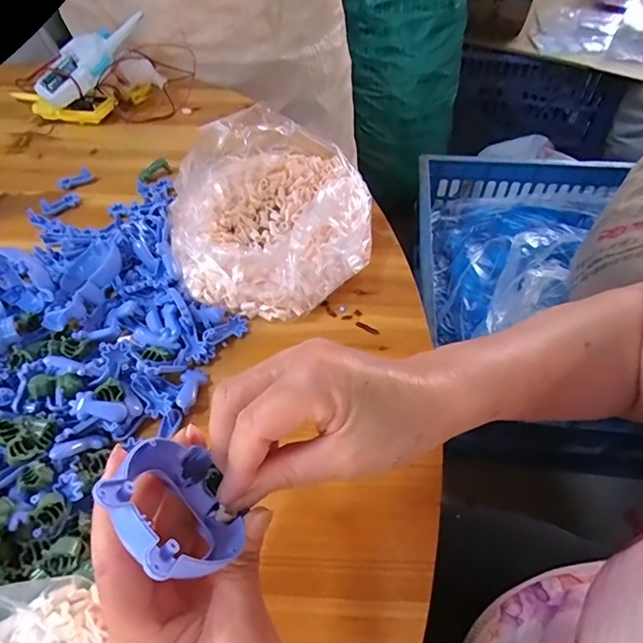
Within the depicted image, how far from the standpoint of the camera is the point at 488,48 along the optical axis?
64.17 inches

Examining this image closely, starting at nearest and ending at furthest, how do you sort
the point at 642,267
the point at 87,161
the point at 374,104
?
the point at 87,161 < the point at 642,267 < the point at 374,104

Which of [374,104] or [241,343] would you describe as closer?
[241,343]

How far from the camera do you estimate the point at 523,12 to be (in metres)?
1.58

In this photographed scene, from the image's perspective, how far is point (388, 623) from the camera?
0.851ft

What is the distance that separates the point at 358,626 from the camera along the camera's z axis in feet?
0.85

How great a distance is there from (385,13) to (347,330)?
123.8 centimetres

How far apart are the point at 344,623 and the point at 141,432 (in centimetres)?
19.2

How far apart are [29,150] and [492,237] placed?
3.076 ft

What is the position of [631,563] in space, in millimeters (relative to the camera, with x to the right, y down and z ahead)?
(165, 129, 238)

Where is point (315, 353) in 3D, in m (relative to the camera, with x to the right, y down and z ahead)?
(-0.002, 0.014, 0.191)

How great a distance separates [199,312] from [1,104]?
563 millimetres

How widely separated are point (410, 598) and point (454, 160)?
1106 millimetres

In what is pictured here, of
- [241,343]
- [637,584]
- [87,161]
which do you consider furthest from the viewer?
[87,161]

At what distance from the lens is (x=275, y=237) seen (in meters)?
0.45

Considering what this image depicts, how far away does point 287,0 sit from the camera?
0.70 meters

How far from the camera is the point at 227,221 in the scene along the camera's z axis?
18.28 inches

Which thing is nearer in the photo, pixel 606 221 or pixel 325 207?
pixel 325 207

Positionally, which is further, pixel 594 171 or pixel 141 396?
pixel 594 171

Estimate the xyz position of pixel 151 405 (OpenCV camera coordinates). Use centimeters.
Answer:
(-12.9, 6.4, 33.9)

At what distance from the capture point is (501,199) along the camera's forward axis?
46.86 inches

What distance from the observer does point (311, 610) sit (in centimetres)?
26.5

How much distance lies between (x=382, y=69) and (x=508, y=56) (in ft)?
1.84
